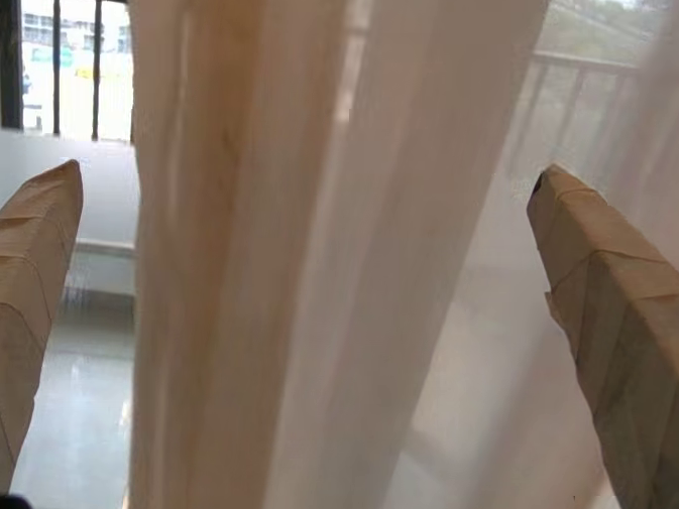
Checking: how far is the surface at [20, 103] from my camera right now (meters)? About 1.83m
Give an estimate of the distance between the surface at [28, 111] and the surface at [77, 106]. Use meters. About 0.15m
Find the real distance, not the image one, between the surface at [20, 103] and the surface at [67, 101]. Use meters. About 0.14m
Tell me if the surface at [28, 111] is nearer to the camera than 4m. Yes
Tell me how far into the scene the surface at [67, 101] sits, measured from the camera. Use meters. About 1.84m
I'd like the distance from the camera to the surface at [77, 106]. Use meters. About 1.85m
